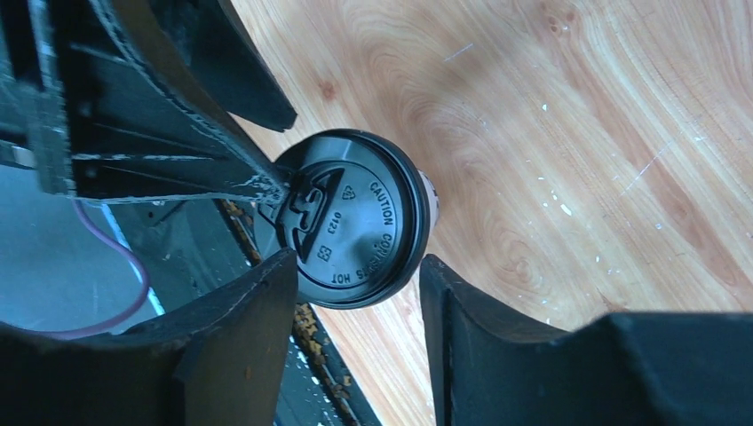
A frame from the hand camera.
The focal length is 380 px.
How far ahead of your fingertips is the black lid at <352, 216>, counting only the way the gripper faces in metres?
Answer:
Around 0.030 meters
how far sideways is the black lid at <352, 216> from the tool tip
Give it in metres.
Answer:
0.004 meters to the left
